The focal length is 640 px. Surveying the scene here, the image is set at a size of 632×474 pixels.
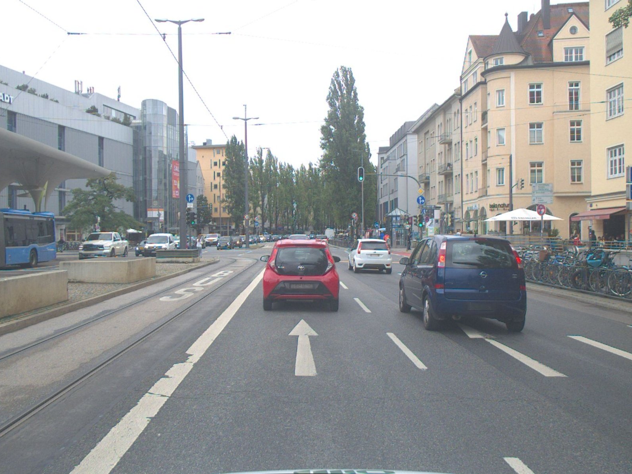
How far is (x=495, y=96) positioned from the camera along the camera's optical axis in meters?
65.4

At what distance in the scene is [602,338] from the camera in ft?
33.7

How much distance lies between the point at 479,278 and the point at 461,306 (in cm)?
51

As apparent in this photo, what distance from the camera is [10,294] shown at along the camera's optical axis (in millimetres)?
11199

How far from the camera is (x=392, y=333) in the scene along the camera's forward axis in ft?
34.0

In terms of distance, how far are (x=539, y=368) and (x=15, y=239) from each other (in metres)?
31.2

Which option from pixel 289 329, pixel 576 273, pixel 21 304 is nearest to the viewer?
pixel 289 329

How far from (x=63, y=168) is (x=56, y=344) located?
4010 centimetres

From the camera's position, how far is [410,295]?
1295cm

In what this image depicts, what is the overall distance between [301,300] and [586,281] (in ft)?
31.1

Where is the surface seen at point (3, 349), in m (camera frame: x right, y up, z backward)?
(-4.30, -1.48, -8.75)

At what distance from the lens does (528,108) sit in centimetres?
6386

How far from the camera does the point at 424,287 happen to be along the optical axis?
1047cm

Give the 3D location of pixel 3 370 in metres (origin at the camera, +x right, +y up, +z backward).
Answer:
(-3.62, -1.47, -7.37)

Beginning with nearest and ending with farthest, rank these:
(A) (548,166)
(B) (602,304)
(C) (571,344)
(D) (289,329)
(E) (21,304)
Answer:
(C) (571,344) < (D) (289,329) < (E) (21,304) < (B) (602,304) < (A) (548,166)

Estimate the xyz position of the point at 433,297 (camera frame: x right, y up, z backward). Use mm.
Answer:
(1950, -957, -10587)

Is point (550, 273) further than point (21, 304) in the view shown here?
Yes

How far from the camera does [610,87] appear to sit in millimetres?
41795

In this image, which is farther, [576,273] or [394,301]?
[576,273]

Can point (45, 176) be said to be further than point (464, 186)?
No

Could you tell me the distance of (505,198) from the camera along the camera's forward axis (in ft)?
212

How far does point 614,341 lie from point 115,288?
12621 mm

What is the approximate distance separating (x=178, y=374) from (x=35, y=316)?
18.5 ft
